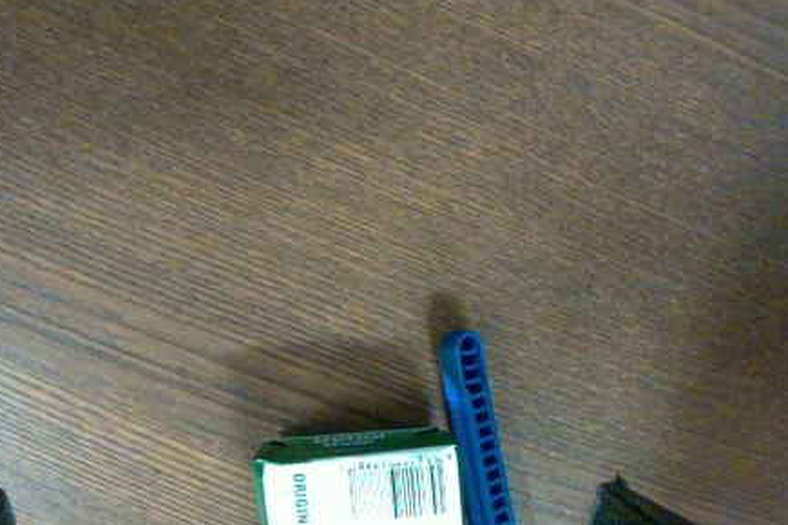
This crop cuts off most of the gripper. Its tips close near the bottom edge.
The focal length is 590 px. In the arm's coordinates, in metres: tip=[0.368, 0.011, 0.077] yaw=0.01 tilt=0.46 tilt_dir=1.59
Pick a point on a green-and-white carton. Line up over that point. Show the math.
Green-and-white carton: at (361, 502)
Where the gripper would land: (304, 425)
Error right in the image ≈ 0.016 m
Error up in the image ≈ -0.016 m
Image right, in the arm's axes = (cos(yaw), sin(yaw)) = (cos(0.01), sin(0.01)) = (1.000, 0.010)
Image up, in the arm's axes = (-sin(yaw), cos(yaw)) = (-0.010, 1.000)
Move = error right · image right + error up · image up = 0.016 · (1.000, 0.010) + (-0.016) · (-0.010, 1.000) = (0.016, -0.016) m
Target = tip + move = (0.368, 0.011) + (0.016, -0.016) = (0.384, -0.005) m
Distance to move = √(0.016² + (-0.016)²) = 0.023 m
Lined up already (within 0.02 m)? 0.023 ≥ 0.02, so no
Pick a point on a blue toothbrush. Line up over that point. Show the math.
Blue toothbrush: at (461, 348)
Where the gripper would land: (304, 425)
Error right in the image ≈ 0.046 m
Error up in the image ≈ 0.024 m
Image right, in the arm's axes = (cos(yaw), sin(yaw)) = (cos(0.01), sin(0.01)) = (1.000, 0.010)
Image up, in the arm's axes = (-sin(yaw), cos(yaw)) = (-0.010, 1.000)
Move = error right · image right + error up · image up = 0.046 · (1.000, 0.010) + 0.024 · (-0.010, 1.000) = (0.046, 0.024) m
Target = tip + move = (0.368, 0.011) + (0.046, 0.024) = (0.414, 0.035) m
Distance to move = √(0.046² + 0.024²) = 0.052 m
Lined up already (within 0.02 m)? 0.052 ≥ 0.02, so no
